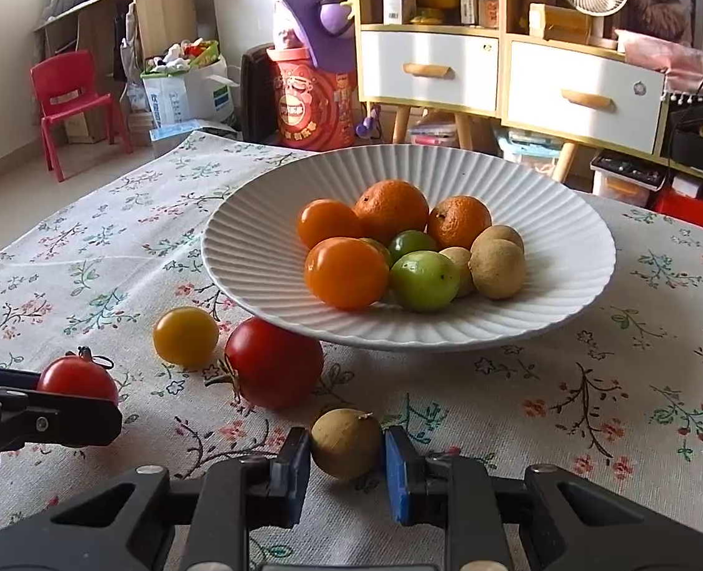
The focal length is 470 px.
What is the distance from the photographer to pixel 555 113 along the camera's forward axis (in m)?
0.955

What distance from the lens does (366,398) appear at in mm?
186

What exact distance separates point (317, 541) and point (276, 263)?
0.136m

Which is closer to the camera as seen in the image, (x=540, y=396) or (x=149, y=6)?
(x=540, y=396)

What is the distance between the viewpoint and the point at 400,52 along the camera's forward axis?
107.1cm

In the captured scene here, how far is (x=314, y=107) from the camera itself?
1.327 m

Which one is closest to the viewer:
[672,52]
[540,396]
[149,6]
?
[540,396]

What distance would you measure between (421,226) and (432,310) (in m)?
0.068

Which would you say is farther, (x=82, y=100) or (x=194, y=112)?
(x=82, y=100)

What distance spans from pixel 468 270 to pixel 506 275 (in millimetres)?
19

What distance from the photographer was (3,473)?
0.157m

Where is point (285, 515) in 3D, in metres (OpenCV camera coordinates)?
(-0.014, 0.049, 0.090)

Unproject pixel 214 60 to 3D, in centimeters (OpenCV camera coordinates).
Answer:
(-48.7, -82.3, 149.2)

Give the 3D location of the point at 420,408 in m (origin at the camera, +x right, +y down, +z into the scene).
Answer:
(0.027, 0.048, 0.179)

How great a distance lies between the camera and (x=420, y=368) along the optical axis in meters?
0.196

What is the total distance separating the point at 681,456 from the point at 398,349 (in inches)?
5.07

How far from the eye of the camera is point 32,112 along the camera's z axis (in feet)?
6.197

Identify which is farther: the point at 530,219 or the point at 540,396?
the point at 530,219

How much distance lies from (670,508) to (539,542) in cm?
10.9

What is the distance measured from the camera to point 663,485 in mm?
137

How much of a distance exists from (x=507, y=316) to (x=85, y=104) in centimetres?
193.3

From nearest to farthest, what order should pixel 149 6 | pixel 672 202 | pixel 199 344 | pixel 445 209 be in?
pixel 199 344 → pixel 445 209 → pixel 672 202 → pixel 149 6

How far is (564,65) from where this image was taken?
0.879m
